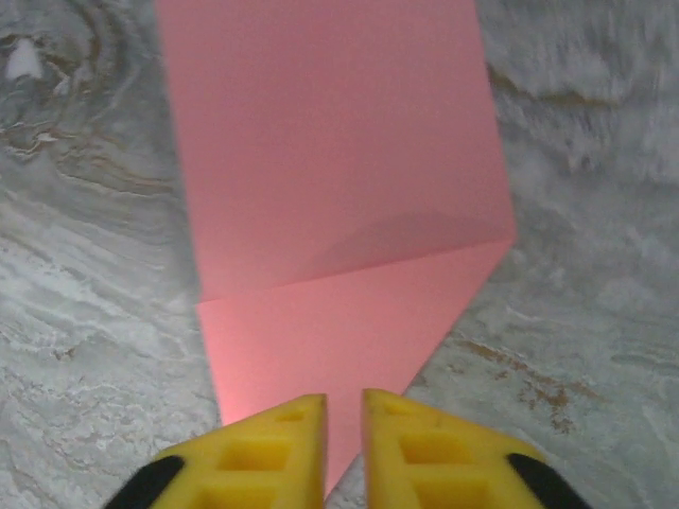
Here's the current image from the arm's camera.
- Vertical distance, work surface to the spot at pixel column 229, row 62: 0.00 metres
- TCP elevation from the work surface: 0.04 metres
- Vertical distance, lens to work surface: 0.12 metres
